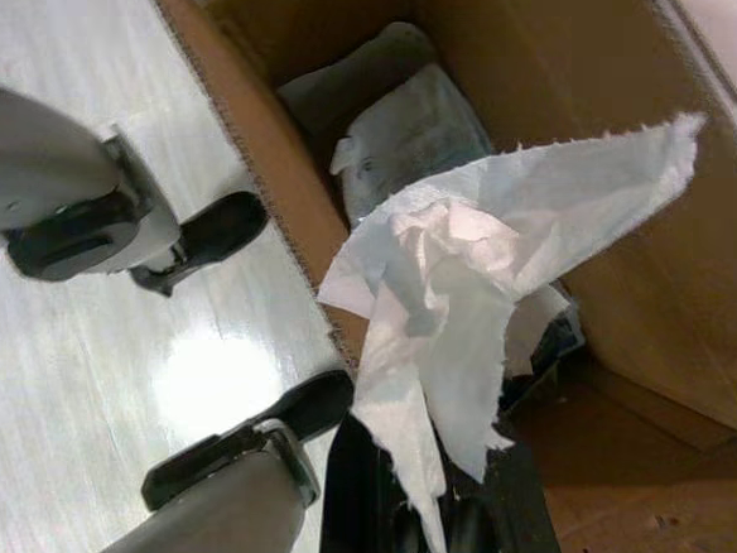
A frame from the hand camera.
> please estimate depth for point [90, 239]
Measure in centimeters. Digits only.
33.8
> Find the distance between point [444, 496] and the camera. Measure in centimeters. Digits only.
6.8
> From this vantage point, how far off is point [138, 77] in centimeters? Digits only.
71.6
> In terms of depth, which comes first from the camera: point [646, 523] or point [150, 375]?
point [646, 523]
> In this picture, how far from the camera is point [147, 83] in centimeters? Digits only.
71.5
